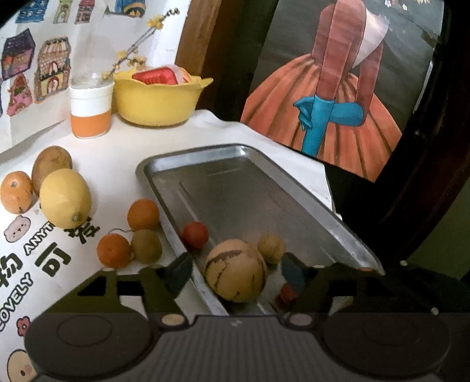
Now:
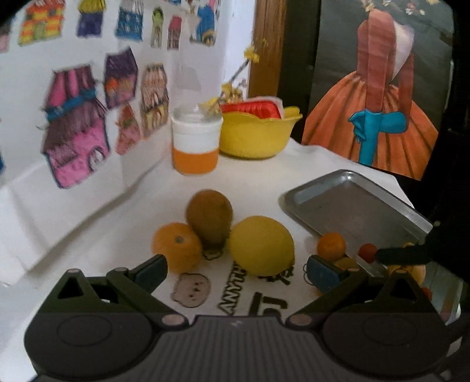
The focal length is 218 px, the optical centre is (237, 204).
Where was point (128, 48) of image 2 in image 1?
[27, 29]
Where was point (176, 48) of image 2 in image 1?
[87, 20]
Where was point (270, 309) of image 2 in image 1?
[54, 260]
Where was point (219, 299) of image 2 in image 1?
[27, 240]
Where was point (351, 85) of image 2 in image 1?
[302, 68]
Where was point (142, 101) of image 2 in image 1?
[38, 71]
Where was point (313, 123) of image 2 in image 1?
[254, 103]
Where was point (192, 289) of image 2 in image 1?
[17, 228]
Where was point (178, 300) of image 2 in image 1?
[5, 235]
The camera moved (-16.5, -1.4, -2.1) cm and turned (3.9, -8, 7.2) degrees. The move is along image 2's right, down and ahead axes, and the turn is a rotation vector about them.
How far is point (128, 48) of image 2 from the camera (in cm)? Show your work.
Same point in image 1: (27, 29)
Lens distortion: too large to triangulate
Depth by eye ≈ 17.2 cm
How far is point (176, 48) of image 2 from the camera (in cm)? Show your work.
Same point in image 1: (87, 20)
Lens distortion: too large to triangulate
Depth by eye ≈ 27.3 cm
